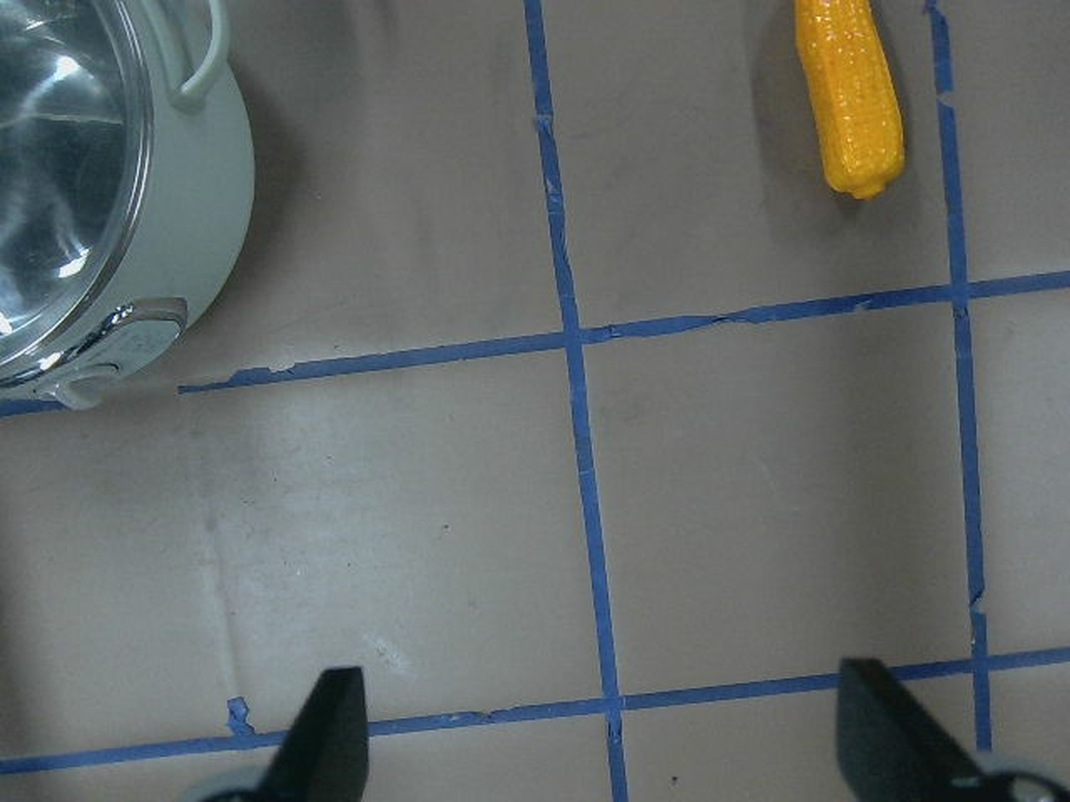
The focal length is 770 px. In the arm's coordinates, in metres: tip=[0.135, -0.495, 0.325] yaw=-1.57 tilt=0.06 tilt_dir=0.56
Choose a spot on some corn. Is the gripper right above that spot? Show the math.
Corn: at (841, 54)
Going straight down, the gripper lands at: (576, 471)
Offset right in the picture ≈ 0.148 m
Offset up in the picture ≈ 0.233 m
Picture right, in the arm's axes = (cos(yaw), sin(yaw)) = (cos(-1.57), sin(-1.57)) = (0.001, -1.000)
Picture up, in the arm's axes = (-sin(yaw), cos(yaw)) = (1.000, 0.001)
Move = offset right * picture right + offset up * picture up = 0.148 * (0.001, -1.000) + 0.233 * (1.000, 0.001) = (0.233, -0.148) m
Target = tip + move = (0.135, -0.495) + (0.233, -0.148) = (0.368, -0.643) m
Length of the move = sqrt(0.233^2 + (-0.148)^2) = 0.276 m
Lined up (within 0.02 m)? 0.276 >= 0.02, so no
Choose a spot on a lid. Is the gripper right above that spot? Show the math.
Lid: at (72, 107)
Going straight down, the gripper lands at: (576, 471)
Offset right in the picture ≈ -0.269 m
Offset up in the picture ≈ 0.210 m
Picture right, in the arm's axes = (cos(yaw), sin(yaw)) = (cos(-1.57), sin(-1.57)) = (0.001, -1.000)
Picture up, in the arm's axes = (-sin(yaw), cos(yaw)) = (1.000, 0.001)
Move = offset right * picture right + offset up * picture up = -0.269 * (0.001, -1.000) + 0.210 * (1.000, 0.001) = (0.210, 0.269) m
Target = tip + move = (0.135, -0.495) + (0.210, 0.269) = (0.345, -0.226) m
Length of the move = sqrt(0.210^2 + 0.269^2) = 0.341 m
Lined up (within 0.02 m)? 0.341 >= 0.02, so no
